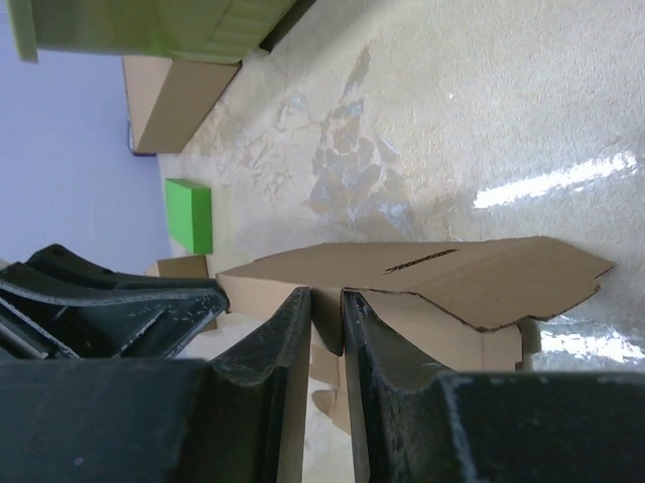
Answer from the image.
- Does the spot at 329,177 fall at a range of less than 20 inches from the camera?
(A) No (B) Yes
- B
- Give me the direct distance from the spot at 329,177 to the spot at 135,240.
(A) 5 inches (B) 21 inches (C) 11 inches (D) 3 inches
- B
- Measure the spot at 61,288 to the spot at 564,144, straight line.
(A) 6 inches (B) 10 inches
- B
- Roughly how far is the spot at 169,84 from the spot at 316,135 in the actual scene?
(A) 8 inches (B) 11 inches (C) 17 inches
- A
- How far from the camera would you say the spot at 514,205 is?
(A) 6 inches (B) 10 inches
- A
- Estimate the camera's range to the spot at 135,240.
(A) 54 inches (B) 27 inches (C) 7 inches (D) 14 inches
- B
